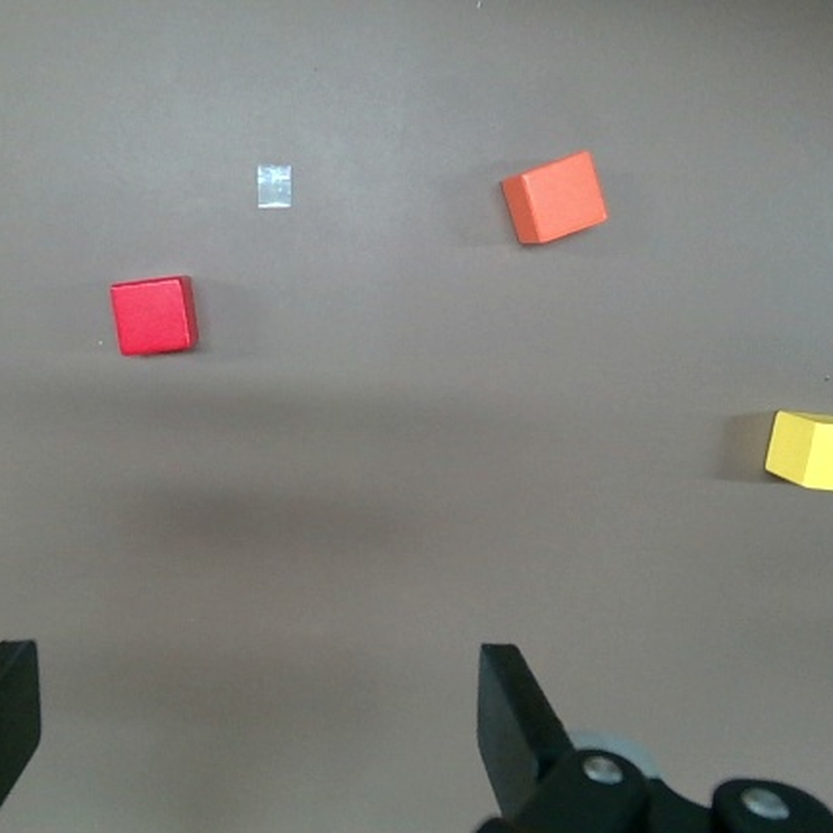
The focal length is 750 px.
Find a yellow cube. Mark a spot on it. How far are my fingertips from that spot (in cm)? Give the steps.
Where the fingertips would meet: at (261, 661), depth ≈ 16.4 cm
Yellow cube: at (822, 452), depth ≈ 54.3 cm
Forward = object depth - fingertip depth = 54.3 - 16.4 = 37.9 cm
Right of the fingertips ≈ 38.7 cm
Down from the fingertips ≈ -0.8 cm
Straight-line distance = √(forward² + right² + down²) = √(37.9² + 38.7² + (-0.8)²) = 54.2 cm
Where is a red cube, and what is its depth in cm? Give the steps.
Pixel: (155, 317)
Edge pixels: (114, 322), (195, 312)
Size in pixels = √((195 - 114)² + (322 - 312)²) = 82 px
Physical size ≈ 5.6 cm
Depth = focal length · physical size / size in pixels = 750 · 5.6 / 82 = 51.2 cm
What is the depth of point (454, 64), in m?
0.531
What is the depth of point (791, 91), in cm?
54.4
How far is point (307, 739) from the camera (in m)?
0.623
